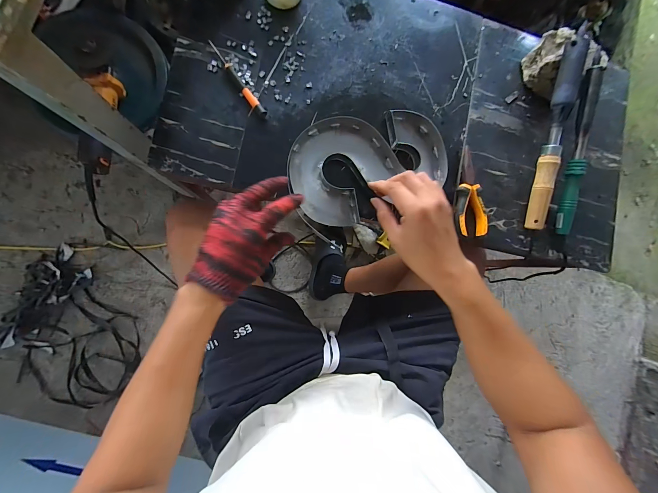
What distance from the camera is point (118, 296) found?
36.91 inches

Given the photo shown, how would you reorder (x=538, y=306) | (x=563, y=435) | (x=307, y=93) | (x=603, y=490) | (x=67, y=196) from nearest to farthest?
(x=603, y=490) < (x=563, y=435) < (x=307, y=93) < (x=67, y=196) < (x=538, y=306)

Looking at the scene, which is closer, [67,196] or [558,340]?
[67,196]

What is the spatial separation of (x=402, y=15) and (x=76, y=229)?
3.609 feet

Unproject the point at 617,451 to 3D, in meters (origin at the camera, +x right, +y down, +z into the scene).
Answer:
(1.280, 0.912, 1.258)

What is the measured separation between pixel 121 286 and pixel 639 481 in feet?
7.131

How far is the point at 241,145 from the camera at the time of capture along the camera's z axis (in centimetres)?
44.6

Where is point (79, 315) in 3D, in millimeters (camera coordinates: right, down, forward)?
(-796, 220, 908)

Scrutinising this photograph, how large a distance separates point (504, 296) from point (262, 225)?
115.2 cm

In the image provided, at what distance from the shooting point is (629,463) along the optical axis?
4.010ft

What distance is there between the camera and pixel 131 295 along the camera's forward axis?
0.946m

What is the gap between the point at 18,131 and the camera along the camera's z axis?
2.927 feet

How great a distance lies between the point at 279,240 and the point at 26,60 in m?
0.349

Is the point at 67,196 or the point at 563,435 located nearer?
the point at 563,435

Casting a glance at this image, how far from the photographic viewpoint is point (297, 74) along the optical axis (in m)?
0.463

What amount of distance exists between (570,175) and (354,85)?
40.0cm

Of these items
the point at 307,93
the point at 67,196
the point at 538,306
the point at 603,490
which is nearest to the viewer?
the point at 603,490

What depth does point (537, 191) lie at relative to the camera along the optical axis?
48.2 cm

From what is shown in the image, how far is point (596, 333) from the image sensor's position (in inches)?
49.00

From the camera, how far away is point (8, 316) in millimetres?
859

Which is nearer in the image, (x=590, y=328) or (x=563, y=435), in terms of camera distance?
(x=563, y=435)

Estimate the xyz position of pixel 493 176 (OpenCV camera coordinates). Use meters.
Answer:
(0.293, -0.125, 0.506)

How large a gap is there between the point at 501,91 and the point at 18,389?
4.890ft
